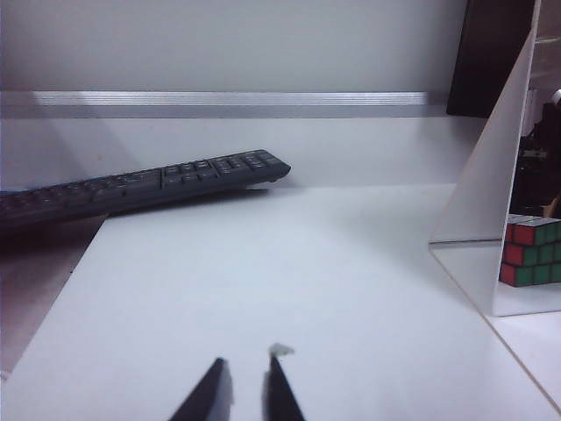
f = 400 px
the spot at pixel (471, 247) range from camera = 39.4 cm.
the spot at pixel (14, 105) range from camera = 56.0 cm.
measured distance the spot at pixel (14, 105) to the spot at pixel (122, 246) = 34.0 cm.
